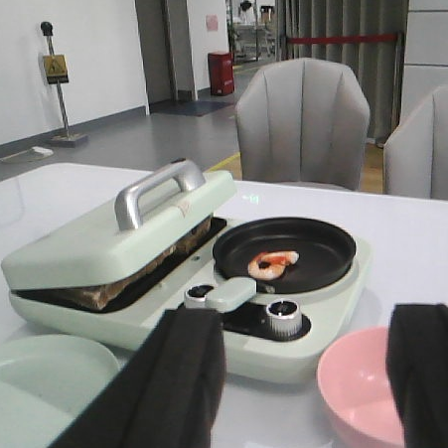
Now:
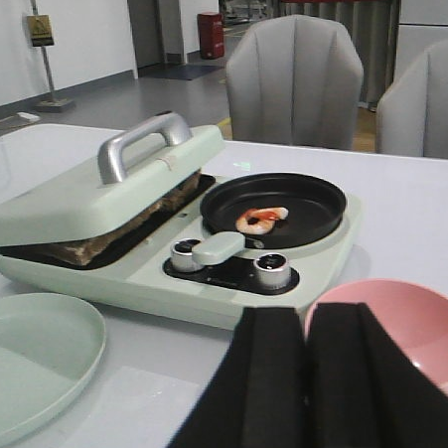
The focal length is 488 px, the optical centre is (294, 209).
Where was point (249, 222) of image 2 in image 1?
[261, 266]
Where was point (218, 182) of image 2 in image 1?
[229, 225]
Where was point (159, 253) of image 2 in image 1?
[173, 297]
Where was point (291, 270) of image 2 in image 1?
[302, 317]
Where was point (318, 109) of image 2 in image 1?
[326, 148]
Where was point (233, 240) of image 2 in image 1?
[245, 287]
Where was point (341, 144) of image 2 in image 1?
[349, 181]
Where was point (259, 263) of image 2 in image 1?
[271, 310]
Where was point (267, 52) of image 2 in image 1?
[276, 92]
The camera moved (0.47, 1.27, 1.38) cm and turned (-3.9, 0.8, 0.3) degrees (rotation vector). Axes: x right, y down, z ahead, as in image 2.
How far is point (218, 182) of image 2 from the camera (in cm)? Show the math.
Same point in image 1: (229, 225)
Lens distortion: small
With the camera's turn undone = (229, 225) rotated by (3.9, -0.8, -0.3) degrees = (222, 192)
Disparity in y = 192 − 182 = 10 px
Pixels from centre = 192 − 209 = -17 px
Depth = (focal length × move down − pixels from centre × move ahead) / disparity = (488 × 1.27 − (-17) × 1.38) / 10 = (619.76 − (-23.46)) / 10 = 643.22 / 10 = 64.3 cm
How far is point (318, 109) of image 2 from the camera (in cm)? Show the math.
Same point in image 1: (326, 148)
Lens distortion: small
With the camera's turn undone = (326, 148) rotated by (3.9, -0.8, -0.3) degrees = (319, 114)
Disparity in y = 114 − 109 = 5 px, too small to triangulate
Estimated depth ≈ 180.0 cm
